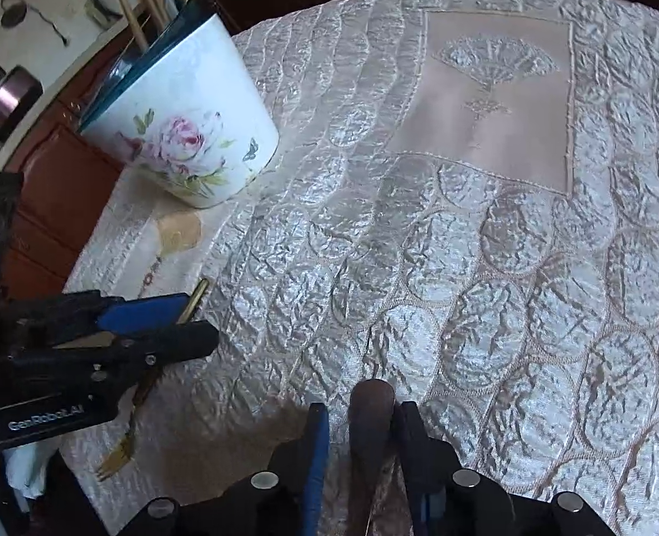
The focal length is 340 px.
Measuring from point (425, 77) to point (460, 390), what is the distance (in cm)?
18.9

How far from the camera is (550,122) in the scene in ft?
0.46

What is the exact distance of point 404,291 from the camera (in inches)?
5.30

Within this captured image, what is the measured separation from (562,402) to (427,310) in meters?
0.06

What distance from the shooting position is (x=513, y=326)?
0.355 ft

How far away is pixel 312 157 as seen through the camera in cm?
20.5

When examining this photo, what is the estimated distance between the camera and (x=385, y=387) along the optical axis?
0.12 m

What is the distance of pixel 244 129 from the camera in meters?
0.21

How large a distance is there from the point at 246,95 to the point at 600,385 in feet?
0.79

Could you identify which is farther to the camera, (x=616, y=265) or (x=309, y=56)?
(x=309, y=56)

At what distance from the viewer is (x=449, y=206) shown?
0.476 ft

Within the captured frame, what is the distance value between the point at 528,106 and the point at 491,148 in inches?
1.59

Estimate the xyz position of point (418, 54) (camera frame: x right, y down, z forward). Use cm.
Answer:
(5.6, -14.8, 19.6)

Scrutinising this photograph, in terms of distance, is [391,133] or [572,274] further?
[391,133]

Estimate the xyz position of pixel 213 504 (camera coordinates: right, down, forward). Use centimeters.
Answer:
(-3.1, 5.7, 6.8)

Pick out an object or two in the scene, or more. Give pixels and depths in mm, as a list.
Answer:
- spoon [371,434]: 112 mm

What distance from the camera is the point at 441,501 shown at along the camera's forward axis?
0.06 metres

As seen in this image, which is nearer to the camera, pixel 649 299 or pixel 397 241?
pixel 649 299
